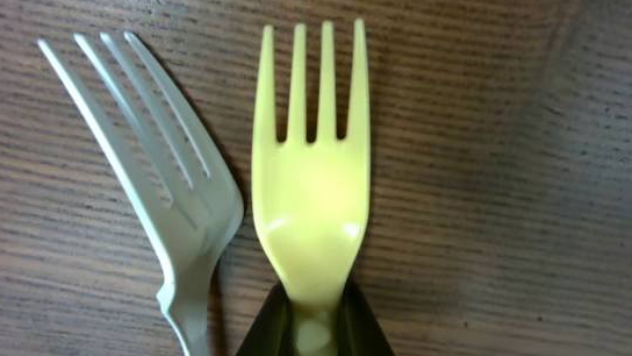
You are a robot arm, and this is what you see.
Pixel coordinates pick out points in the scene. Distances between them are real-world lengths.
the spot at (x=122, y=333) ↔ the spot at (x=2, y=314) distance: 1.3 in
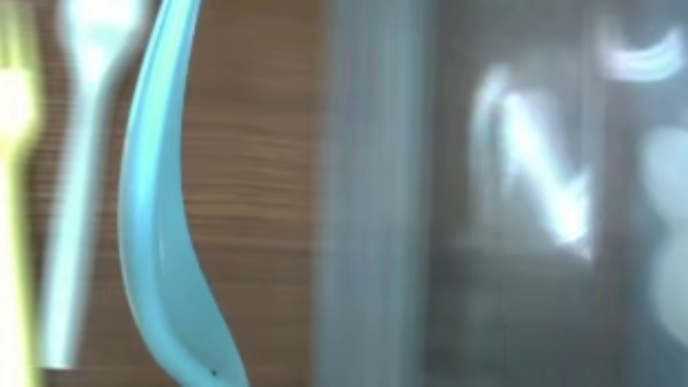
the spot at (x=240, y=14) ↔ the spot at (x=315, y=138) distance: 2.2 in
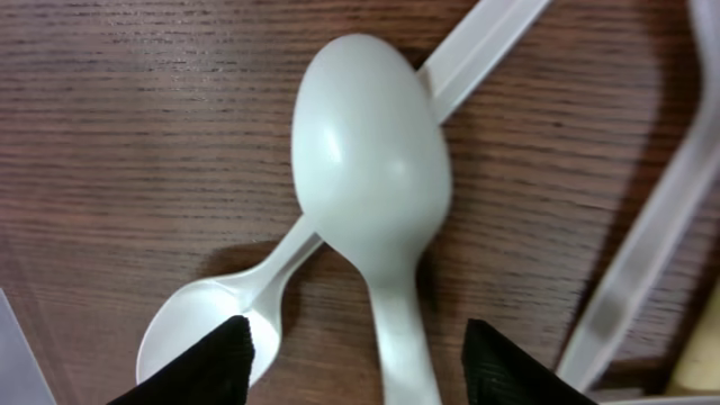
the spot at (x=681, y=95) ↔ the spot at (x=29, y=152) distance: 6.5 in
